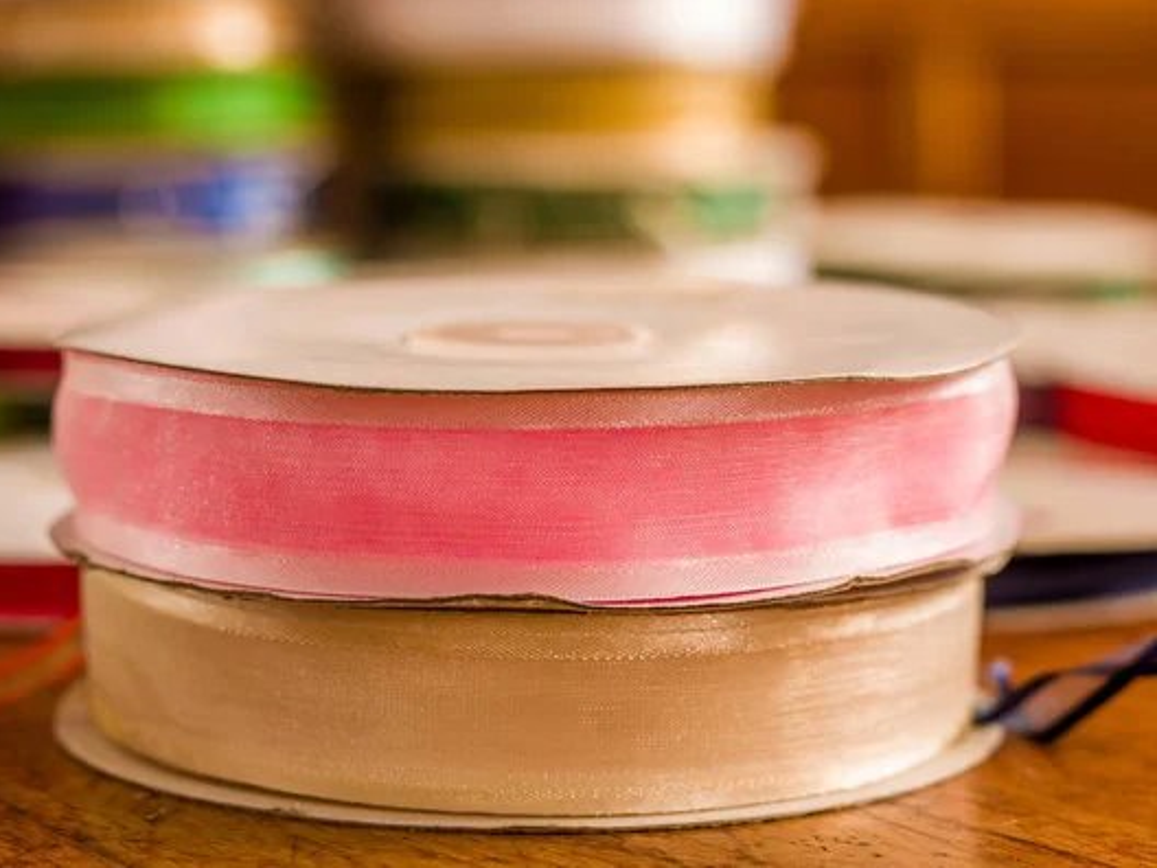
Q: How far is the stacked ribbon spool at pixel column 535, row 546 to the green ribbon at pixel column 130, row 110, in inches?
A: about 17.6 inches
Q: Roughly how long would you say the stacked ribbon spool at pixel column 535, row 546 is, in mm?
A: about 124 millimetres
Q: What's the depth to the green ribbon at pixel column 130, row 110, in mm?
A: about 800 millimetres
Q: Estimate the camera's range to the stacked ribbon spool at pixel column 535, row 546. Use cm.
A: about 37.8 centimetres
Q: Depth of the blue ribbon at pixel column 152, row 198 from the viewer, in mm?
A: about 805 millimetres
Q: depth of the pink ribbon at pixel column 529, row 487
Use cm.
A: about 37.8 centimetres
